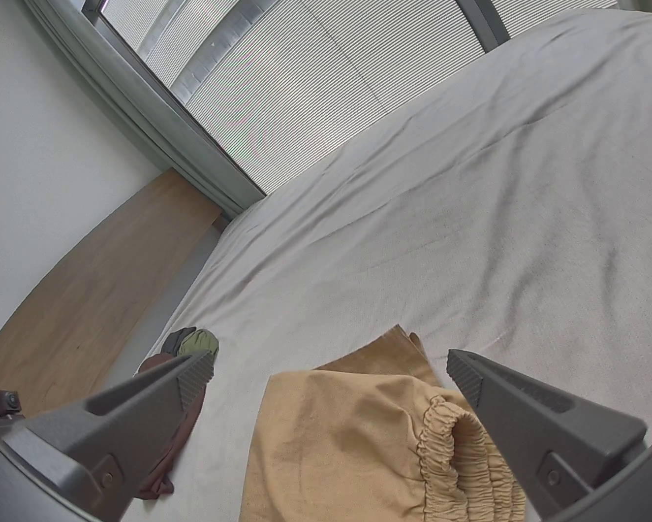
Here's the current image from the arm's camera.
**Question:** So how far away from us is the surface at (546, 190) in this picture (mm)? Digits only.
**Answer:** 236

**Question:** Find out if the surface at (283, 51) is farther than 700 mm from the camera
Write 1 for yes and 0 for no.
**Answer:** 1

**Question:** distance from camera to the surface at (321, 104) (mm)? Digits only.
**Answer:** 1048

